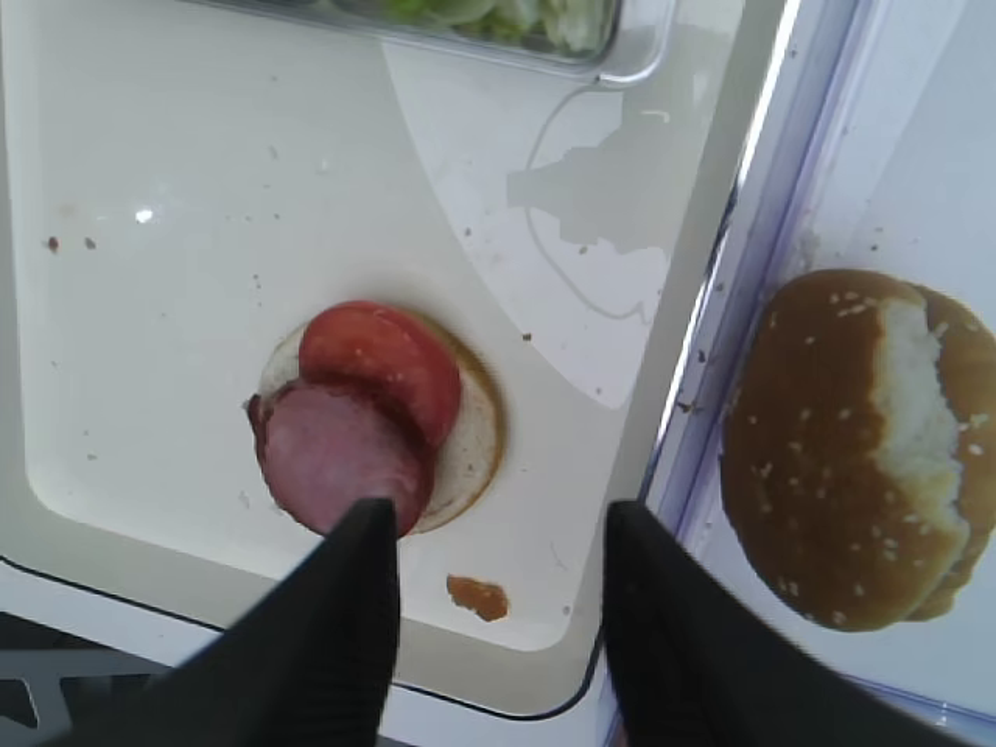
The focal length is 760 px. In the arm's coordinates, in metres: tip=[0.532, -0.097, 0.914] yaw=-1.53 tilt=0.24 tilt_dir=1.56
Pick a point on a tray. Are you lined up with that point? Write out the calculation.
Tray: at (209, 187)
Going straight down, the gripper lands at: (600, 303)
Gap right in the picture ≈ -0.133 m
Gap up in the picture ≈ 0.031 m
Picture right, in the arm's axes = (cos(yaw), sin(yaw)) = (cos(-1.53), sin(-1.53)) = (0.041, -0.999)
Picture up, in the arm's axes = (-sin(yaw), cos(yaw)) = (0.999, 0.041)
Move = gap right · picture right + gap up · picture up = -0.133 · (0.041, -0.999) + 0.031 · (0.999, 0.041) = (0.026, 0.134) m
Target = tip + move = (0.532, -0.097) + (0.026, 0.134) = (0.558, 0.037) m
Distance to move = √(0.026² + 0.134²) = 0.136 m
Lined up (within 0.02 m)? 0.136 ≥ 0.02, so no
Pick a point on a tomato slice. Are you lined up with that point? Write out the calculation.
Tomato slice: at (368, 341)
Going straight down, the gripper lands at: (600, 303)
Gap right in the picture ≈ -0.069 m
Gap up in the picture ≈ -0.010 m
Picture right, in the arm's axes = (cos(yaw), sin(yaw)) = (cos(-1.53), sin(-1.53)) = (0.041, -0.999)
Picture up, in the arm's axes = (-sin(yaw), cos(yaw)) = (0.999, 0.041)
Move = gap right · picture right + gap up · picture up = -0.069 · (0.041, -0.999) + (-0.010) · (0.999, 0.041) = (-0.013, 0.069) m
Target = tip + move = (0.532, -0.097) + (-0.013, 0.069) = (0.519, -0.028) m
Distance to move = √((-0.013)² + 0.069²) = 0.070 m
Lined up (within 0.02 m)? 0.070 ≥ 0.02, so no
